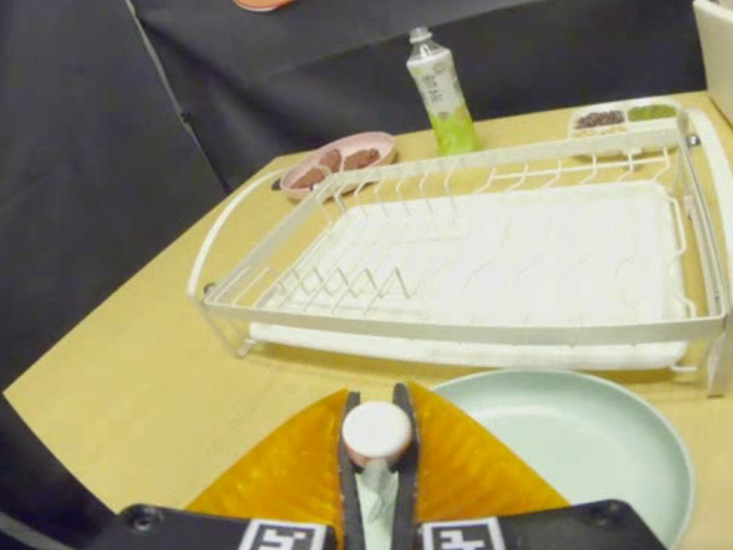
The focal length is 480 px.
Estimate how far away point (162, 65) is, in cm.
101.9
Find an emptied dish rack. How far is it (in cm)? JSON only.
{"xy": [488, 258], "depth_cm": 40.8}
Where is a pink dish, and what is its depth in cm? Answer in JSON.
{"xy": [357, 152], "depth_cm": 80.6}
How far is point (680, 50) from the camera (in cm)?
61.6
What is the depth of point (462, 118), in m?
0.610
